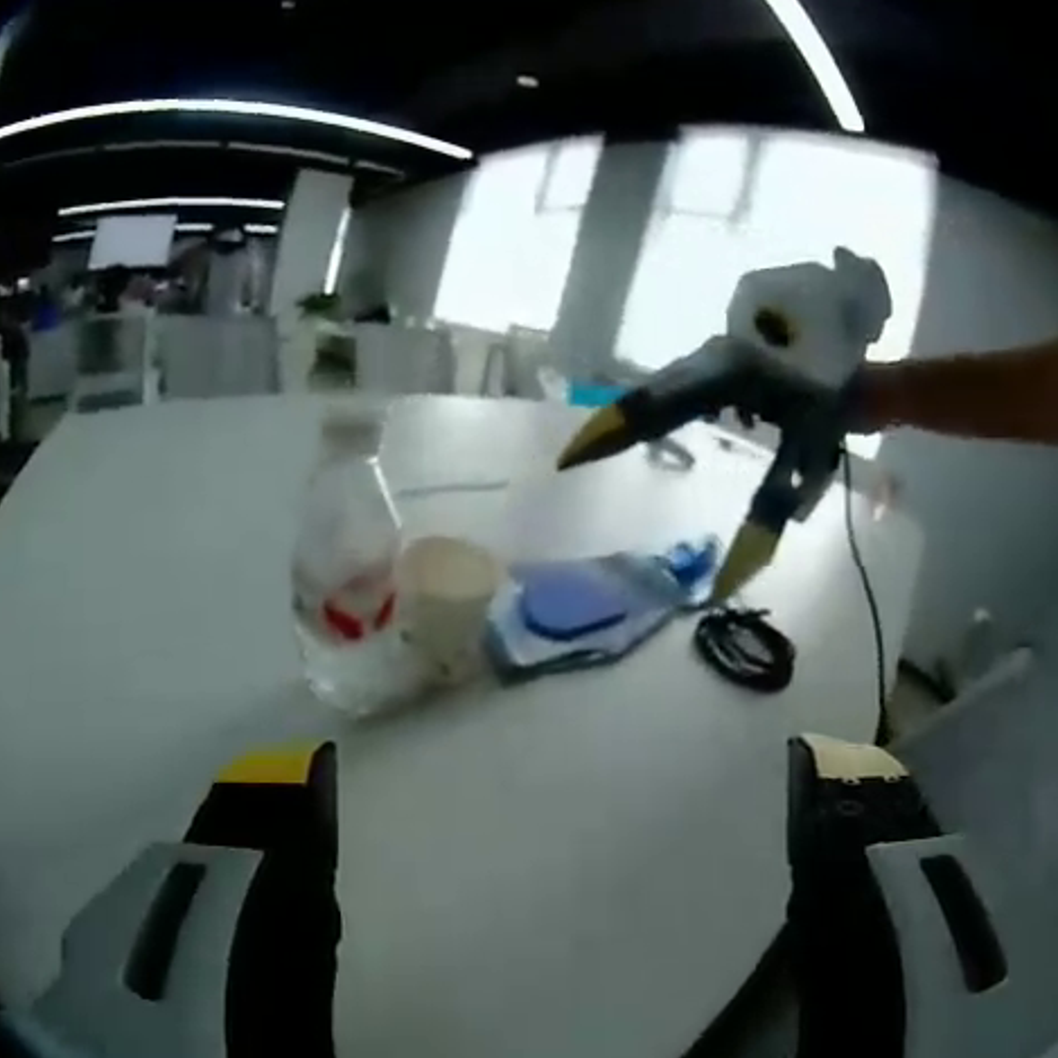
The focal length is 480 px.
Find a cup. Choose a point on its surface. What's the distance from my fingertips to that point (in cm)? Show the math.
Where the fingertips would meet: at (538, 726), depth ~ 12.4 cm
Cup: at (450, 576), depth ~ 28.9 cm
Forward = object depth - fingertip depth = 28.9 - 12.4 = 16.5 cm
Right of the fingertips ~ -5.7 cm
Down from the fingertips ~ -2.9 cm
Straight-line distance = sqrt(forward**2 + right**2 + down**2) = sqrt(16.5**2 + (-5.7)**2 + (-2.9)**2) = 17.7 cm
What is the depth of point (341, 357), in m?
3.908
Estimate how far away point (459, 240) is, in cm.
381.9
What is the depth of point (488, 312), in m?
3.691
